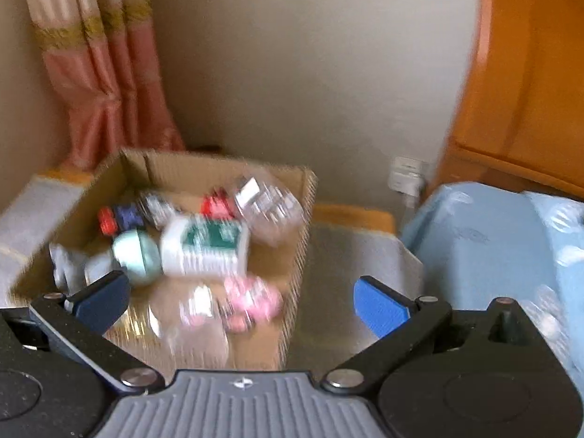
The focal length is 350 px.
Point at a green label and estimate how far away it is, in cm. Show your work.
Location: (204, 232)
Edge pixels: (185, 231), (239, 236)
Span in pixels = sqrt((239 - 185)^2 + (236 - 231)^2) = 54 px
True span ≈ 5.3 cm
Distance = focal length * true span / span in pixels = 350 * 5.3 / 54 = 34.4 cm
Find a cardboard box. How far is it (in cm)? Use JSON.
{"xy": [183, 176], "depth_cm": 44.4}
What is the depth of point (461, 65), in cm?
67.1
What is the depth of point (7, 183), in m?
0.64
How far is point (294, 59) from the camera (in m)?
0.81
